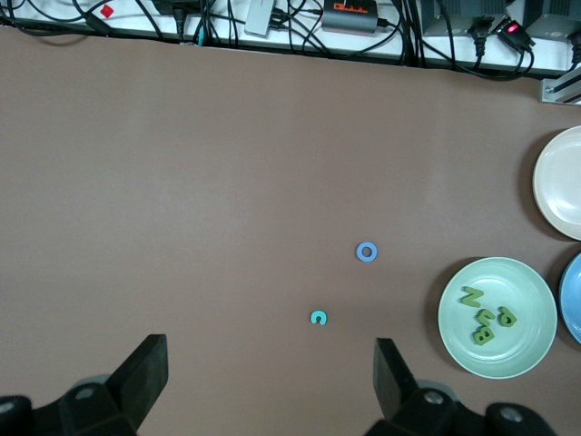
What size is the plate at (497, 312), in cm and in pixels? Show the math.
Real size ≈ 19.6 cm
Edge pixels: (497, 257), (497, 378)
Size in the image = 378 - 257 = 121 px
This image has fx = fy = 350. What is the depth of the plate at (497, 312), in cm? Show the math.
Distance = focal length * real size / size in the image = 350 * 19.6 / 121 = 56.7 cm
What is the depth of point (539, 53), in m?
0.617
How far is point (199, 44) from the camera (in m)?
0.608
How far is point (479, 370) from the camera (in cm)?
56.8
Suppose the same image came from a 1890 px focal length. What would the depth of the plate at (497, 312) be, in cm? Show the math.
Distance = focal length * real size / size in the image = 1890 * 19.6 / 121 = 306.1 cm
